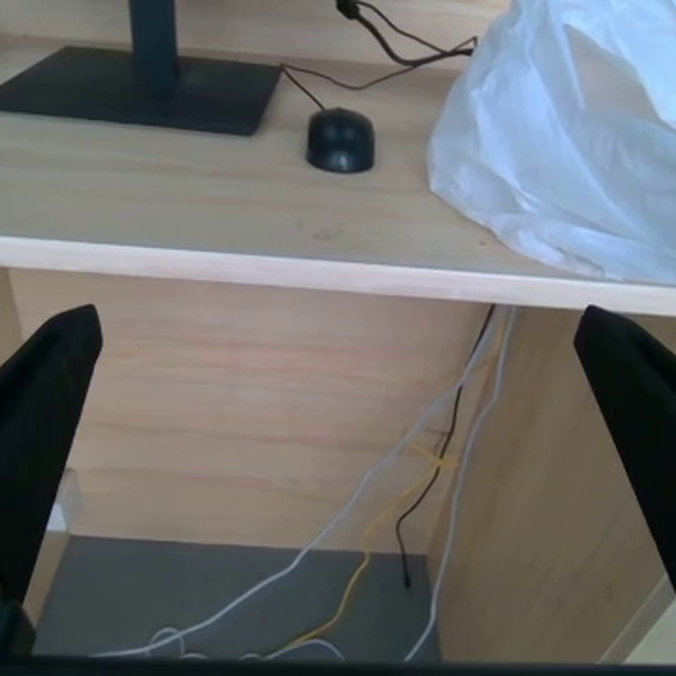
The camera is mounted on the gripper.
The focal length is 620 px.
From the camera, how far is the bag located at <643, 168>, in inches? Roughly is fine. 12 in
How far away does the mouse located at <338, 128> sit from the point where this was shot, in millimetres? 452 mm
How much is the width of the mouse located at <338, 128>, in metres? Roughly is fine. 0.05 m
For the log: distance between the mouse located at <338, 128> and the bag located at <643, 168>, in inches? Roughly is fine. 8 in
